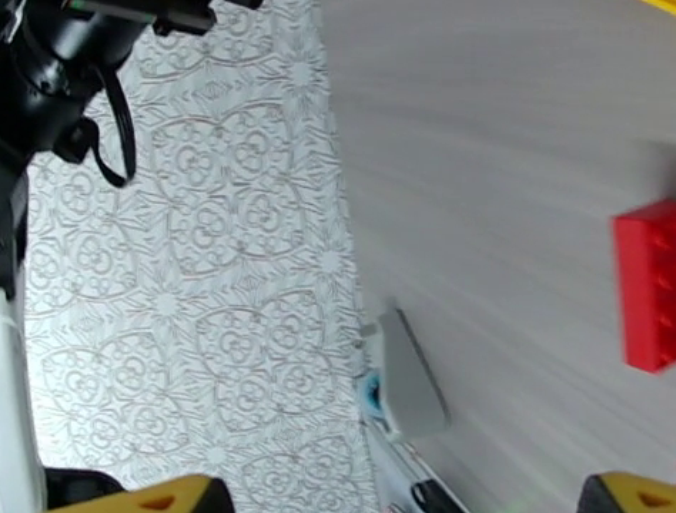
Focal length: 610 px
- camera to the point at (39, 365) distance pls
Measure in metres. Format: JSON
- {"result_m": 0.658}
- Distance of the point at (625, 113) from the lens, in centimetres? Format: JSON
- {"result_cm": 22.8}
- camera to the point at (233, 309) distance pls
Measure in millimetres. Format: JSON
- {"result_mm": 719}
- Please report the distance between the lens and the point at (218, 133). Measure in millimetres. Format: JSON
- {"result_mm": 653}
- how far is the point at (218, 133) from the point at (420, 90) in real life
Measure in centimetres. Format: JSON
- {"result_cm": 31.2}
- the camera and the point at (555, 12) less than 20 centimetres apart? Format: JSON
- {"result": false}
